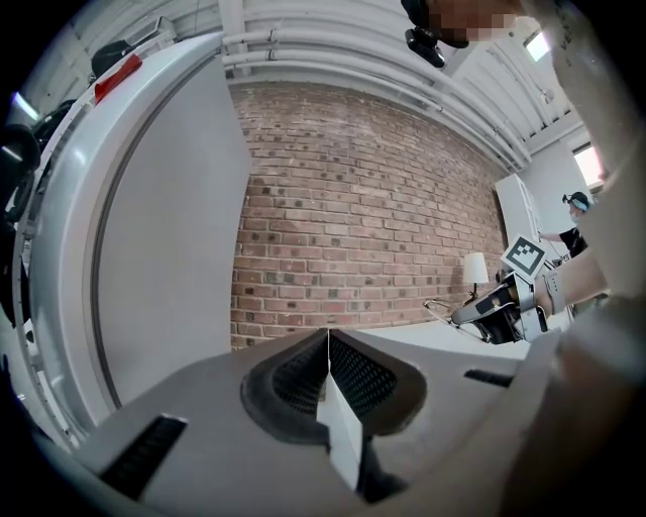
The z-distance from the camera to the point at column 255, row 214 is 64.8 centimeters.
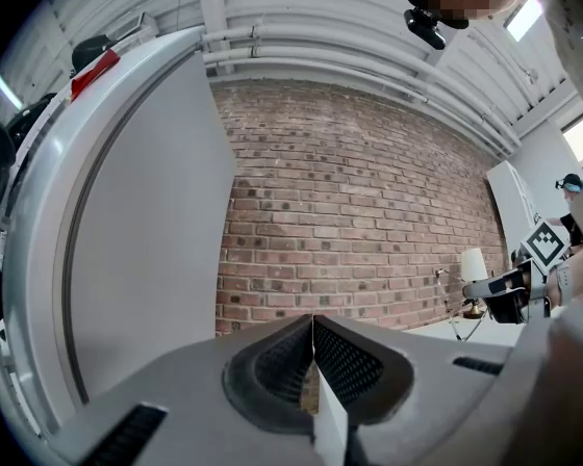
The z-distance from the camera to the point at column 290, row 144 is 80.0 centimeters.
